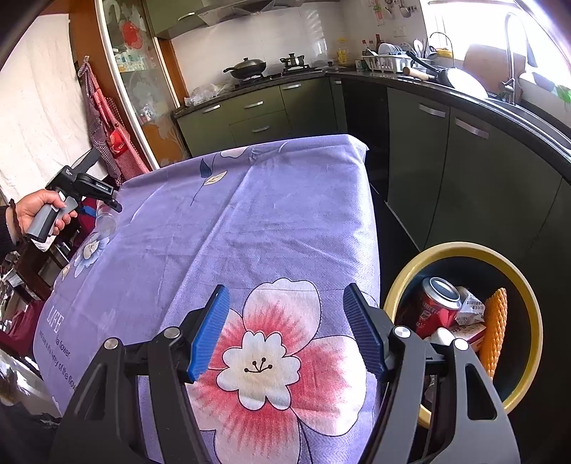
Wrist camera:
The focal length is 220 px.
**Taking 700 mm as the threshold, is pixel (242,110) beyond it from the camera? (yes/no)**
yes

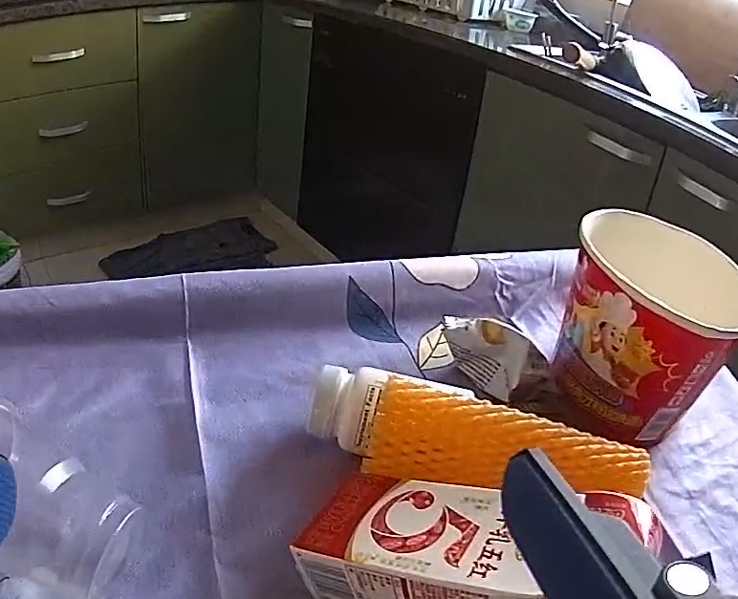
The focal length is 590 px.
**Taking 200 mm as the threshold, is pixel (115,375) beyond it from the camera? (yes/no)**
yes

